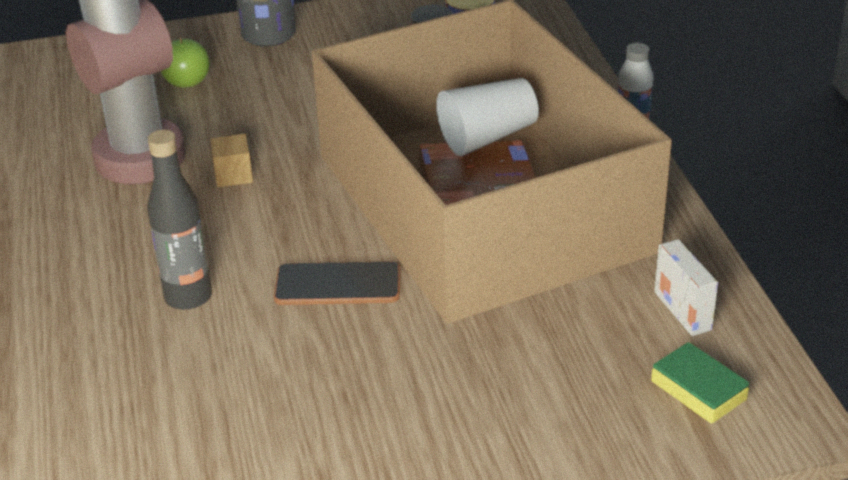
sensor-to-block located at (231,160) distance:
188 centimetres
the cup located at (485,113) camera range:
183 centimetres
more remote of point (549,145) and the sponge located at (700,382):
point (549,145)
